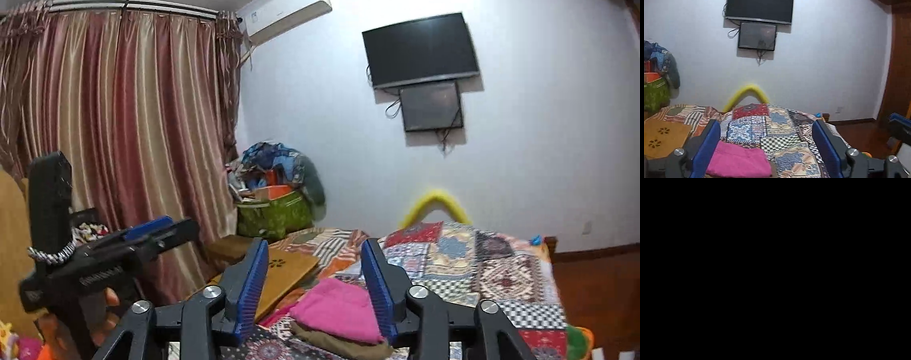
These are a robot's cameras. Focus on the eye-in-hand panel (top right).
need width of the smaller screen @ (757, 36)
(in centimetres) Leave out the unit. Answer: 39.2
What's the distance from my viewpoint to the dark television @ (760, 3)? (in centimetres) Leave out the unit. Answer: 147.3
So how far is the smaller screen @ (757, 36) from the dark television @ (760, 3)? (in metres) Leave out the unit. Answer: 0.375
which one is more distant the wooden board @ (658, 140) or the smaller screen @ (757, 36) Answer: smaller screen
